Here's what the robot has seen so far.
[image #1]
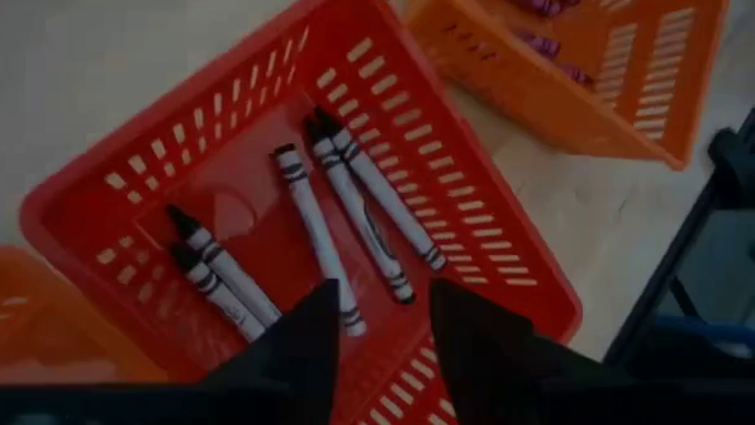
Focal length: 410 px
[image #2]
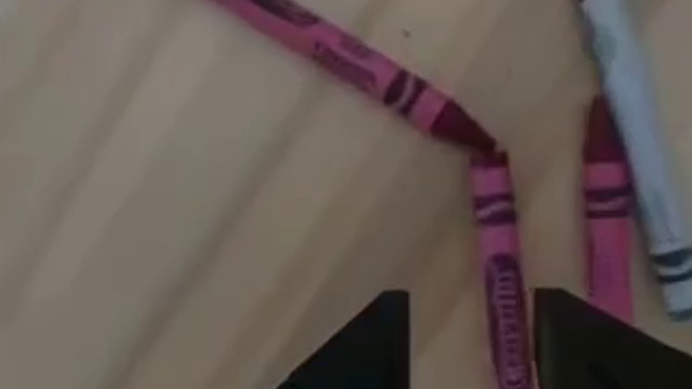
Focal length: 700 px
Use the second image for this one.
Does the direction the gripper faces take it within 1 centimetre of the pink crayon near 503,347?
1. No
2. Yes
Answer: 1
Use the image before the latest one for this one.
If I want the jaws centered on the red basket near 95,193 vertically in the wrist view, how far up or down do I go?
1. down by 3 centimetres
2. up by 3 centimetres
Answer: 2
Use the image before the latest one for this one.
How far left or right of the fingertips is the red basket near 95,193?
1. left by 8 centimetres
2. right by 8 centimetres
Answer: 1
